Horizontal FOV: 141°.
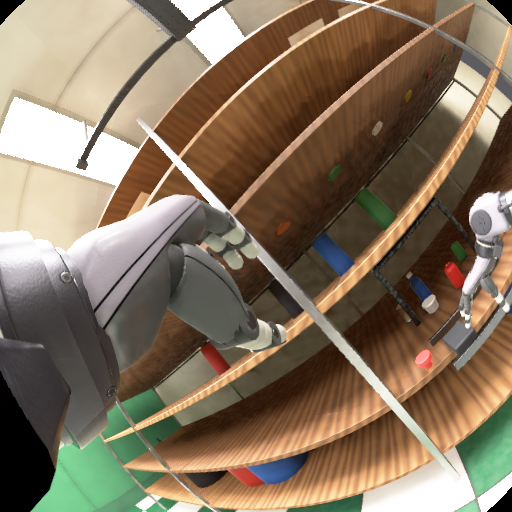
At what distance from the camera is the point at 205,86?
862 mm

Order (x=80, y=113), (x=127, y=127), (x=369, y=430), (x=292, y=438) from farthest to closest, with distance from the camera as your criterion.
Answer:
(x=127, y=127), (x=80, y=113), (x=369, y=430), (x=292, y=438)

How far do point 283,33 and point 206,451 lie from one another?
9.010ft

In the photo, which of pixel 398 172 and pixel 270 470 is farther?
pixel 398 172

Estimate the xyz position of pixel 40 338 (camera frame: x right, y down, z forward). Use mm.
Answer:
(-38, 15, 20)

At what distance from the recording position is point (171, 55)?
109.9 cm

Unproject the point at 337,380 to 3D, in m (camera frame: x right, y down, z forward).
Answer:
(0.408, 0.624, 0.857)

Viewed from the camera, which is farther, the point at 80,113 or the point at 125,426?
the point at 125,426

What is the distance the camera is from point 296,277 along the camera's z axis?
2334 millimetres

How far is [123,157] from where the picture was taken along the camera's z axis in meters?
1.610

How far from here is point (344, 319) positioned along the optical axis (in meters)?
2.082

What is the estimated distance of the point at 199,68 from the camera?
1.371 meters

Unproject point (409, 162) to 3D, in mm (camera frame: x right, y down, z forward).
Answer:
(1820, -1109, 1816)

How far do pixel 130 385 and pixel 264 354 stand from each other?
1822 mm

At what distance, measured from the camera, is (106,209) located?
1.041 metres

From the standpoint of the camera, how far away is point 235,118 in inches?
30.80

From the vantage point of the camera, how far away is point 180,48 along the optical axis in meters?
1.083

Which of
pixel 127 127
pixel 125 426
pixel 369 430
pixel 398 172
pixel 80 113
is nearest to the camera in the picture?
pixel 369 430

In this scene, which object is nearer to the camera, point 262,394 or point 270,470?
point 270,470

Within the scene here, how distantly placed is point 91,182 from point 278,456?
99.52 inches

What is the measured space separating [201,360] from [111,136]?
10.193 ft

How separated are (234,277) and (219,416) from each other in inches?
69.28

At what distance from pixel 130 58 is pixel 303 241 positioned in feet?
6.980
